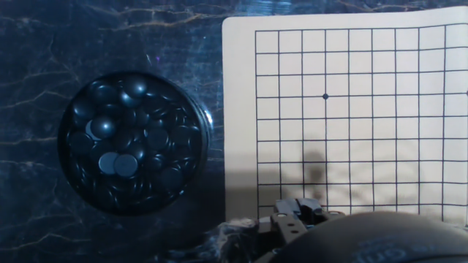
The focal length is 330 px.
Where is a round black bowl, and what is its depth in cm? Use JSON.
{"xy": [197, 120], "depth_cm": 29.7}
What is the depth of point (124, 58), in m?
0.340
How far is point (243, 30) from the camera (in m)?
0.339
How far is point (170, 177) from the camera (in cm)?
30.1
